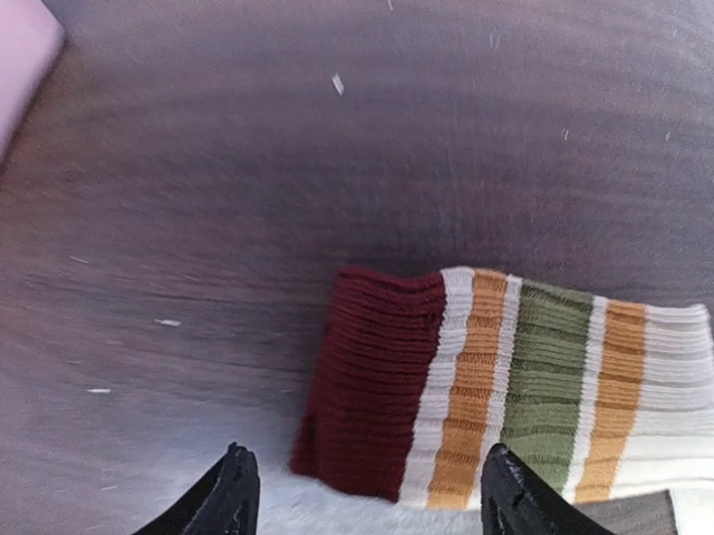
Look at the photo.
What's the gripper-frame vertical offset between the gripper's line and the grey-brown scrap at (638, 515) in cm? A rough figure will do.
7 centimeters down
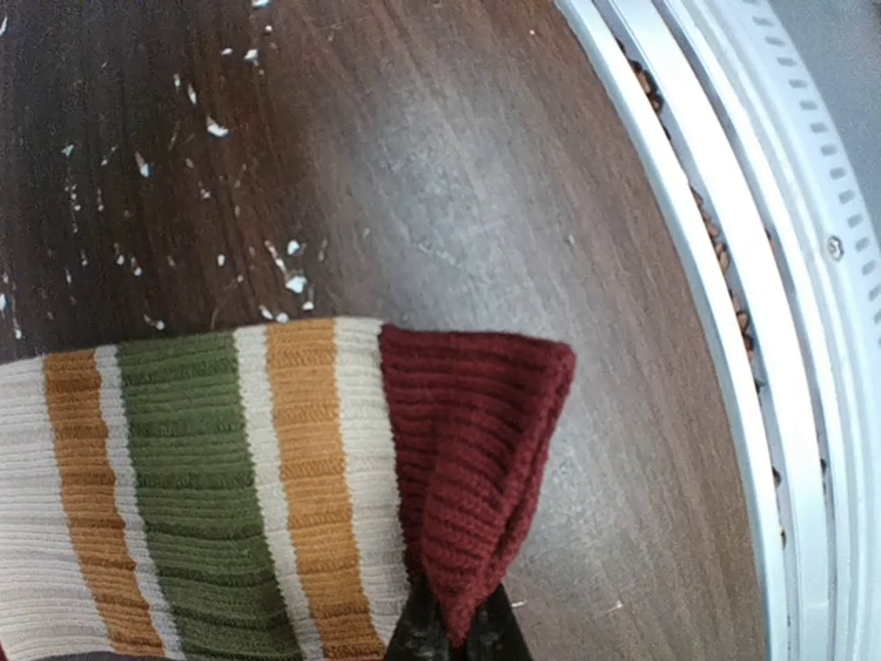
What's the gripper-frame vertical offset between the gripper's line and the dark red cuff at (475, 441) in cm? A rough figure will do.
3 centimeters up
